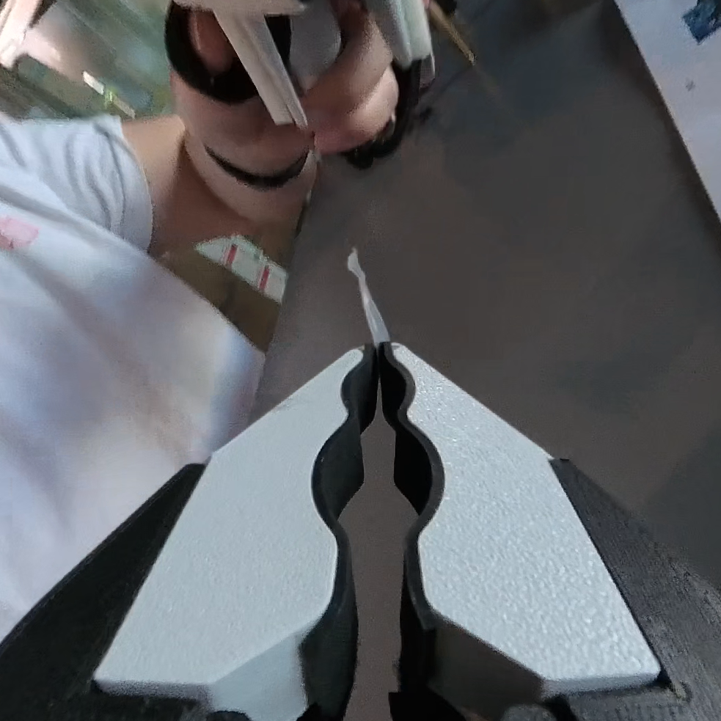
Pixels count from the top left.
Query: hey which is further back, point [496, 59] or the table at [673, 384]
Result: Point [496, 59].
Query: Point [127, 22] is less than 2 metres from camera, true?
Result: Nope.
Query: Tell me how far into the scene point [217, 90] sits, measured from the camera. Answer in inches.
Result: About 8.9 inches.
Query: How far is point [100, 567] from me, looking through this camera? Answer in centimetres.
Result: About 7.8 centimetres.
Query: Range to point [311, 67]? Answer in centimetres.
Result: About 22.1 centimetres.
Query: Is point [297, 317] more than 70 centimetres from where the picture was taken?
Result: Nope.
